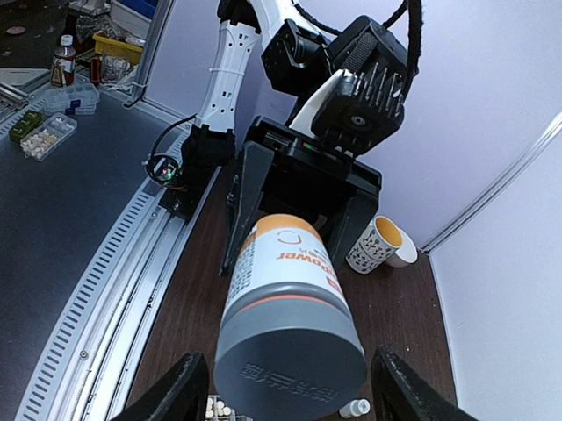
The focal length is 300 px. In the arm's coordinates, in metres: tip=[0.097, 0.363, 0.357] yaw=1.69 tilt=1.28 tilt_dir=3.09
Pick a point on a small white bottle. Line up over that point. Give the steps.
Small white bottle: at (360, 407)
Spot straight below the gripper: (290, 367)
Gap right in the image ≈ 0.293 m
Gap up in the image ≈ 0.041 m, after correcting for the viewing angle (in raw pixels, the point is below the landing spot)
Image right, in the arm's axes = (cos(yaw), sin(yaw)) = (cos(1.69), sin(1.69)) = (-0.119, 0.993)
Image up, in the arm's axes = (-sin(yaw), cos(yaw)) = (-0.993, -0.119)
Move = gap right × image right + gap up × image up = 0.293 × (-0.119, 0.993) + 0.041 × (-0.993, -0.119) = (-0.076, 0.286) m
Target = tip + move = (0.097, 0.363) + (-0.076, 0.286) = (0.021, 0.649) m
Length of the move = √((-0.076)² + 0.286²) = 0.296 m
Lined up before the move (within 0.02 m)? 0.296 ≥ 0.02, so no
